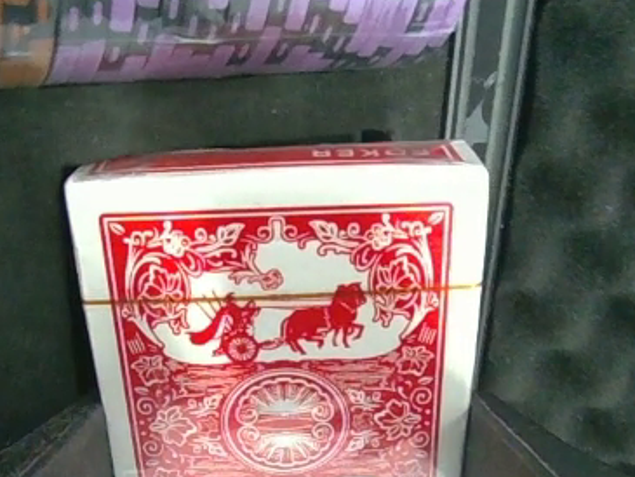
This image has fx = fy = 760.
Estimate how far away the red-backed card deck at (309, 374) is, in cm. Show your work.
True size: about 6.4 cm
Endpoints: (100, 381), (472, 369)
Apparent size = sqrt((472 - 100)^2 + (381 - 369)^2) = 372 px
Distance = focal length * true size / apparent size = 760 * 6.4 / 372 = 13.1 cm
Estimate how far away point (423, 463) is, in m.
0.14
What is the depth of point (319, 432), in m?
0.13
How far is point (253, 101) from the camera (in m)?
0.13
